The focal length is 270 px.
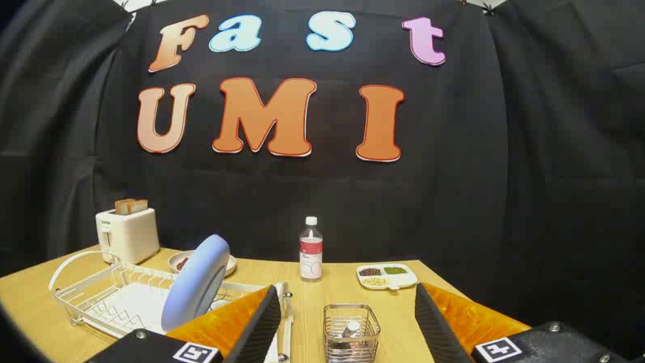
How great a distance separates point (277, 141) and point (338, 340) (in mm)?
729

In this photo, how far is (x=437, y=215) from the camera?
862 mm

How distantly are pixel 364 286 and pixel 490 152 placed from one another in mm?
679

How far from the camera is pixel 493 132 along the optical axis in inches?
31.64

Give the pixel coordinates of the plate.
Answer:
[195, 281]

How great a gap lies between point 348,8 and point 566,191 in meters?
1.118

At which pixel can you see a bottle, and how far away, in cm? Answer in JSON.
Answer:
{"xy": [310, 249], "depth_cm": 63.5}

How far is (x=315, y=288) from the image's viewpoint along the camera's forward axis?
59.6 centimetres

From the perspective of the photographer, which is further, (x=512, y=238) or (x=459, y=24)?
(x=459, y=24)

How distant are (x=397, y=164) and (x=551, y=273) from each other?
0.693m

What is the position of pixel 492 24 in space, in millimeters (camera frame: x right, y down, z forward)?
(728, -800, 790)

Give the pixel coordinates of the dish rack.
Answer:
(97,295)

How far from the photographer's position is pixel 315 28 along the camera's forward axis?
874mm

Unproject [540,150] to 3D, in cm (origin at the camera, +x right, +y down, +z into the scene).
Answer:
(71.8, -11.7, 66.0)

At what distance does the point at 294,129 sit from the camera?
873 mm

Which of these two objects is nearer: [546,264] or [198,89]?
[546,264]

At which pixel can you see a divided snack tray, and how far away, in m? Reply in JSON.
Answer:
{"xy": [387, 276], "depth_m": 0.631}

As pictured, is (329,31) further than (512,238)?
Yes

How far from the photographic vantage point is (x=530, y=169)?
27.50 inches

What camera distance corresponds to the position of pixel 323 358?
1.047 feet

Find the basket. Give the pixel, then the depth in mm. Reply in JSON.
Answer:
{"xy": [351, 338], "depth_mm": 279}

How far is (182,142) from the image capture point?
2.901 ft

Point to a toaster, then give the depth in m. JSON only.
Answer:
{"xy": [127, 233], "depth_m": 0.569}
